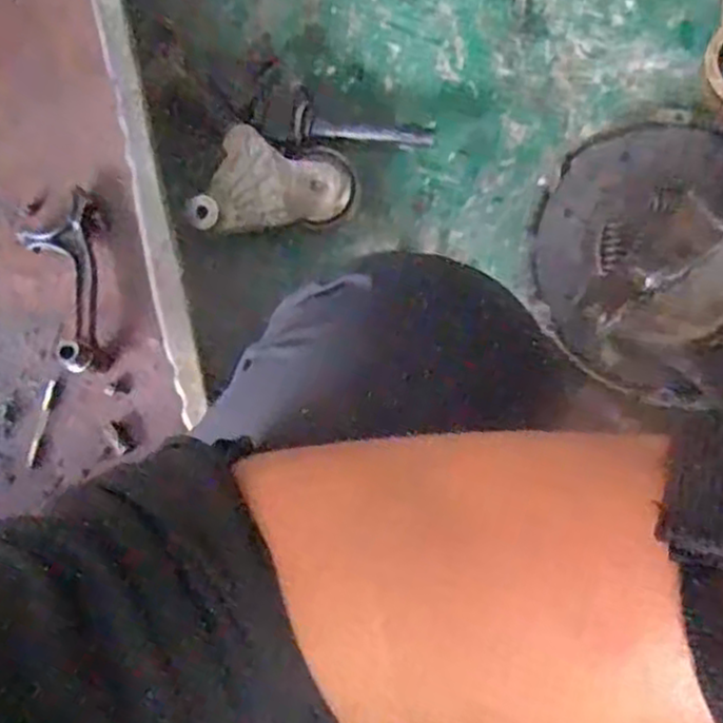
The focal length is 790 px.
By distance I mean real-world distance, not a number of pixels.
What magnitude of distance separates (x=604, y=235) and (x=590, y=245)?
0.043ft

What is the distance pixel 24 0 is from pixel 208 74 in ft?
0.74

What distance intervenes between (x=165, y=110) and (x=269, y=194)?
10.5 centimetres

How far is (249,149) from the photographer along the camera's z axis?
0.68 meters

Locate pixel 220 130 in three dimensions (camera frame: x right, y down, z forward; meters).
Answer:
(-0.119, -0.195, 0.670)

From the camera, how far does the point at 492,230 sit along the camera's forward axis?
0.70 m

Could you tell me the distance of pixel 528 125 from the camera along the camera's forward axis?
0.71m

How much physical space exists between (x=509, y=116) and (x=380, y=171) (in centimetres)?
13.1

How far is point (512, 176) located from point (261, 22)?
0.877 ft

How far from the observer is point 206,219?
2.178 feet

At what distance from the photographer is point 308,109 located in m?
0.70

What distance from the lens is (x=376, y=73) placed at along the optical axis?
2.366 feet

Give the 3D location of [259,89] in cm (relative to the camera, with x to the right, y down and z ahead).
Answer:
(-8.9, -23.8, 69.2)

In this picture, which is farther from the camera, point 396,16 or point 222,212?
point 396,16

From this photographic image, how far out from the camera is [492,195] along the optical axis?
70.3 centimetres

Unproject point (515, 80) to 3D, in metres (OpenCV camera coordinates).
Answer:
(0.142, -0.257, 0.723)

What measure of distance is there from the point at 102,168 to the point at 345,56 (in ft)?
0.80

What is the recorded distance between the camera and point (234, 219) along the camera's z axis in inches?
26.34

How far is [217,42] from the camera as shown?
2.288ft
